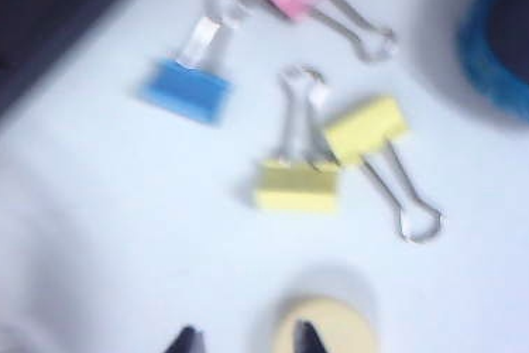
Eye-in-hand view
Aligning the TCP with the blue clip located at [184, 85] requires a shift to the left.
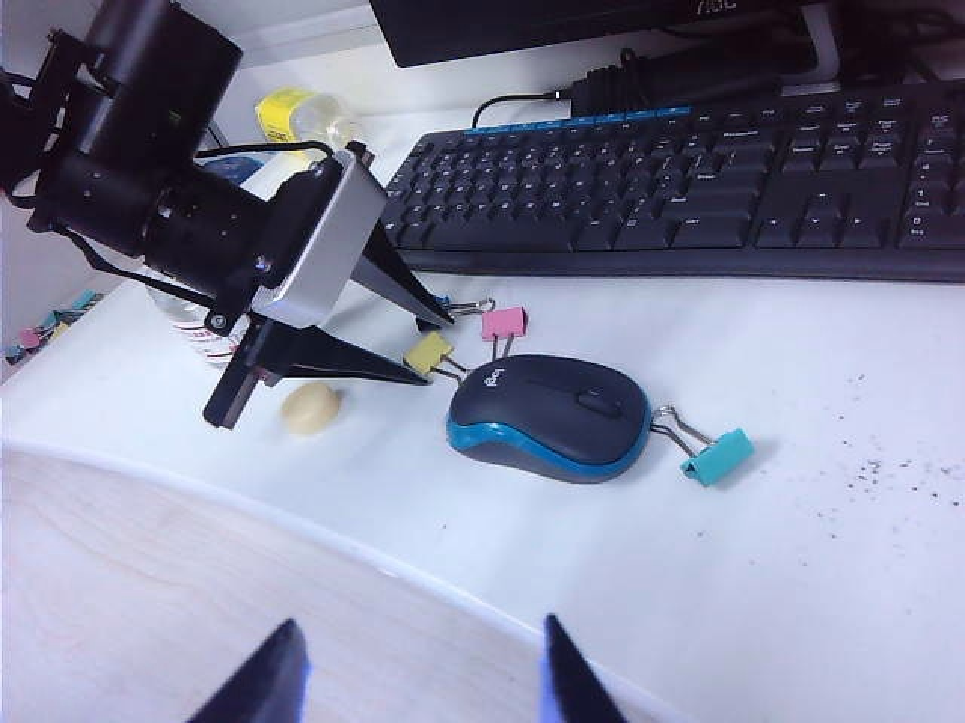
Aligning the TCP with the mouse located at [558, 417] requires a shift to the right.
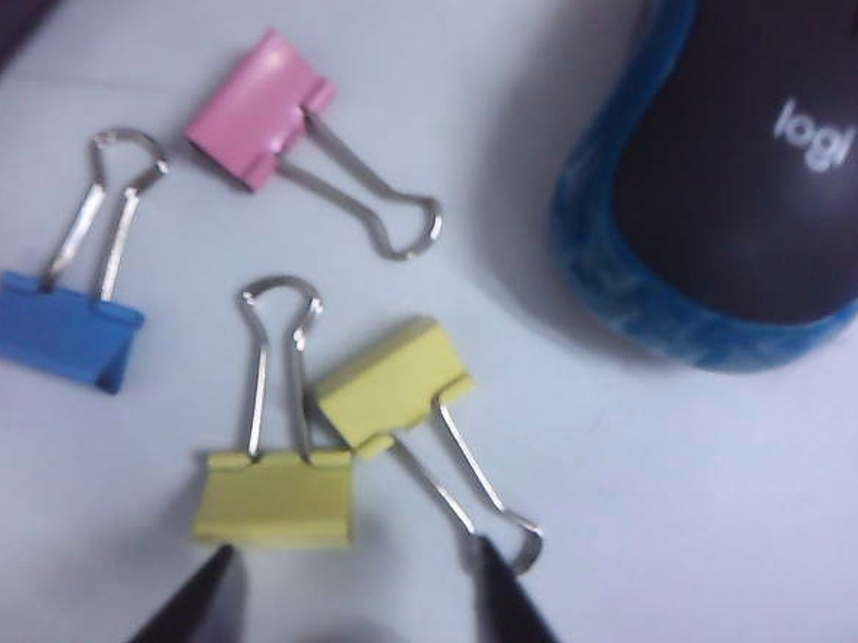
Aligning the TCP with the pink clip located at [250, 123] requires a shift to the left.
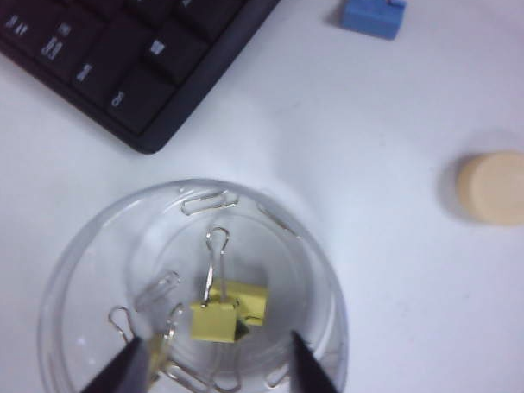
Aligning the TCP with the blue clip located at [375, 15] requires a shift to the right.
